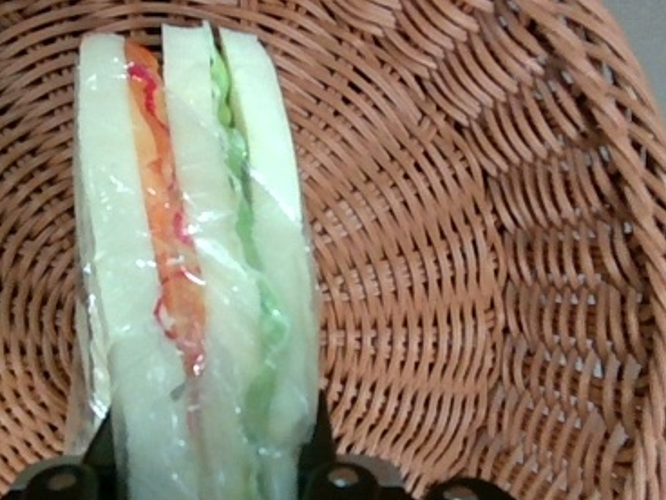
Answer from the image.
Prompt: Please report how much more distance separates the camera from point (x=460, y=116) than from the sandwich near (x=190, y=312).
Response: Roughly 7.2 centimeters

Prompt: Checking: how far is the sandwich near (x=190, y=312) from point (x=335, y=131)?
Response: Roughly 9.1 centimeters

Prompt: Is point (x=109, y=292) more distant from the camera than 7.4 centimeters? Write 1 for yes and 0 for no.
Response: 1

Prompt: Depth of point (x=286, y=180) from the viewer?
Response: Roughly 15.6 centimeters

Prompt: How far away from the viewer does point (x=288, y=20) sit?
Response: Roughly 20.4 centimeters

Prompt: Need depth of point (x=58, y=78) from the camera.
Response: Roughly 20.0 centimeters

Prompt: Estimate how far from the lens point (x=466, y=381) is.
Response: Roughly 23.2 centimeters

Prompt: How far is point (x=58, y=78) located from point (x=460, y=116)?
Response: Roughly 12.0 centimeters

